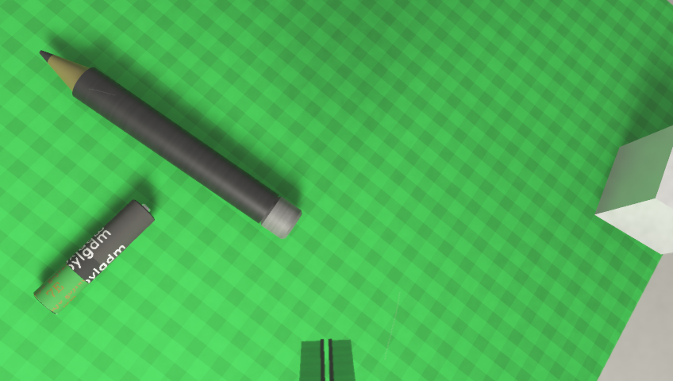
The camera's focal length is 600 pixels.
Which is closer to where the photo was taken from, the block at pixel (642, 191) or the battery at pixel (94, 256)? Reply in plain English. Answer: Of the block at pixel (642, 191) and the battery at pixel (94, 256), the camera is closer to the battery.
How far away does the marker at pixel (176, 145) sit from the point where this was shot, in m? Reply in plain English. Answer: The range from the camera to the marker at pixel (176, 145) is 0.211 metres.
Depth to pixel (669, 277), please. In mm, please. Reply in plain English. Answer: Seen from the camera, pixel (669, 277) lies at a depth of 1194 millimetres.
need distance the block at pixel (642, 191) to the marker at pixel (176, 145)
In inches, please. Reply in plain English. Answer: A straight line from the block at pixel (642, 191) to the marker at pixel (176, 145) would be 7.1 inches long.
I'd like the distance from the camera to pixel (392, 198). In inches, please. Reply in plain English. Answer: Measured from the camera, pixel (392, 198) is 9.4 inches away.
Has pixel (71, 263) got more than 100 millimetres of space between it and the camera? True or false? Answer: True
